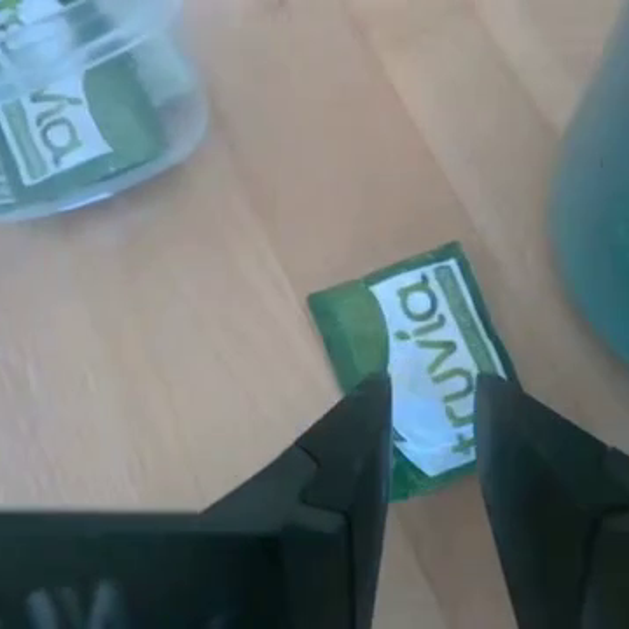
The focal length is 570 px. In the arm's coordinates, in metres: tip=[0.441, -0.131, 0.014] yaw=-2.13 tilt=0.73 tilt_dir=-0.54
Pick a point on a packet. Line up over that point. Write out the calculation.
Packet: at (430, 435)
Spot straight below the gripper: (425, 425)
Offset right in the picture ≈ 0.000 m
Offset up in the picture ≈ -0.002 m
Picture right, in the arm's axes = (cos(yaw), sin(yaw)) = (cos(-2.13), sin(-2.13)) = (-0.531, -0.848)
Picture up, in the arm's axes = (-sin(yaw), cos(yaw)) = (0.848, -0.531)
Move = offset right × picture right + offset up × picture up = 0.000 × (-0.531, -0.848) + (-0.002) × (0.848, -0.531) = (-0.002, 0.001) m
New position = tip + move = (0.441, -0.131) + (-0.002, 0.001) = (0.439, -0.130) m
Length of the move = √((-0.002)² + 0.001²) = 0.002 m
Lined up before the move (within 0.02 m)? 0.002 < 0.02, so yes
